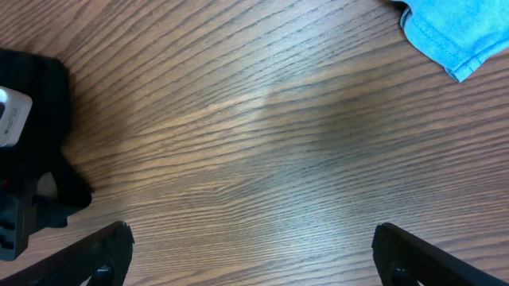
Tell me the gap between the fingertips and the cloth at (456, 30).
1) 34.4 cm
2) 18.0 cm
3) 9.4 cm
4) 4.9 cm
2
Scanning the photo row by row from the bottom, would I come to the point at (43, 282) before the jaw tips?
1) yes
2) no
1
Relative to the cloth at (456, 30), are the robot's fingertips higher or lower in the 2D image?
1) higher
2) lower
2
